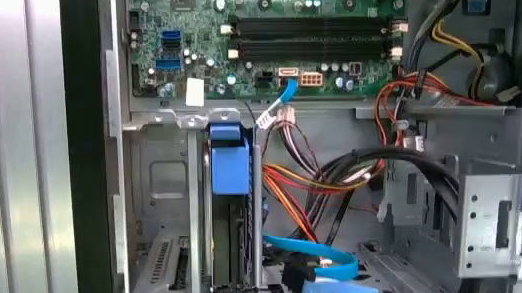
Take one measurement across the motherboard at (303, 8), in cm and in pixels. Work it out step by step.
True size ~ 24.4 cm
Opposite edges: (129, 8), (405, 8)
Size in the image = 405 - 129 = 276 px
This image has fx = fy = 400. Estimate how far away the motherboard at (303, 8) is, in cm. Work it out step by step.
Depth = focal length * true size / size in the image = 400 * 24.4 / 276 = 35.4 cm
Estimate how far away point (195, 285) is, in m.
0.236
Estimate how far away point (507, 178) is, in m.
0.221
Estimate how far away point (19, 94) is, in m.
0.374
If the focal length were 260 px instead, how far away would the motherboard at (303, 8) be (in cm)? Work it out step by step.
Depth = focal length * true size / size in the image = 260 * 24.4 / 276 = 23.0 cm
